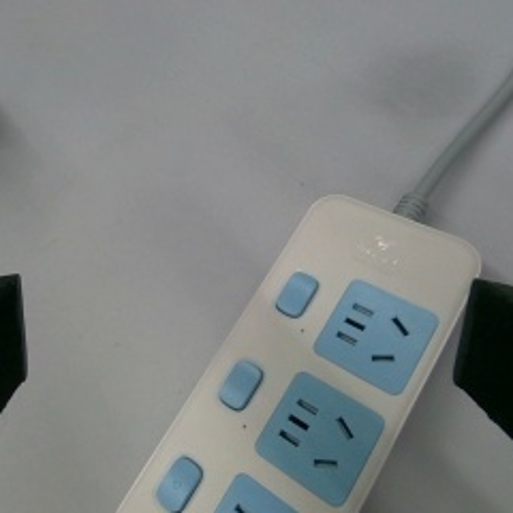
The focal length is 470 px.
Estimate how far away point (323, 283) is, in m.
0.185
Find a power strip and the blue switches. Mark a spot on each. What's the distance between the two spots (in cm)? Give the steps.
Power strip: at (317, 385), depth ≈ 16.9 cm
Blue switches: at (296, 293), depth ≈ 18.5 cm
Offset in the image plane ≈ 3.2 cm
Depth offset = 18.5 - 16.9 = 1.6 cm
Straight-line distance = √(offset in the image plane² + depth offset²) = √(3.2² + 1.6²) = 3.6 cm
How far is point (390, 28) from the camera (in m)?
0.270
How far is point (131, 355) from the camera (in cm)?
23.0
